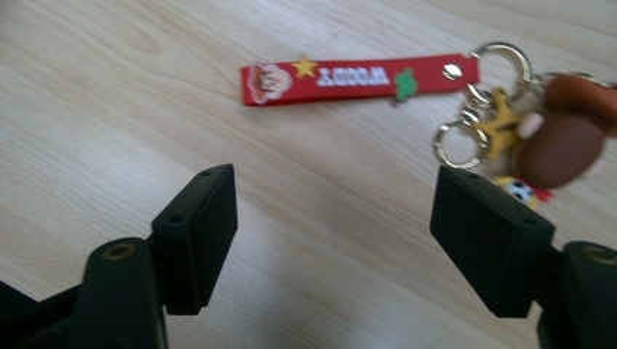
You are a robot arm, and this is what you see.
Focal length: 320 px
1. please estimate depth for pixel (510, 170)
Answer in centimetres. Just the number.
14.8
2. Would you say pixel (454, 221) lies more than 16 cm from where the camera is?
No
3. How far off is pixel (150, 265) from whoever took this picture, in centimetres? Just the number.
6.1
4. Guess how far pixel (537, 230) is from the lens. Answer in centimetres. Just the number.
6.6
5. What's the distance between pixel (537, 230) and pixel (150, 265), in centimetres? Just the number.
7.9
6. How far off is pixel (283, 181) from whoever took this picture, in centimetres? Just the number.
15.1
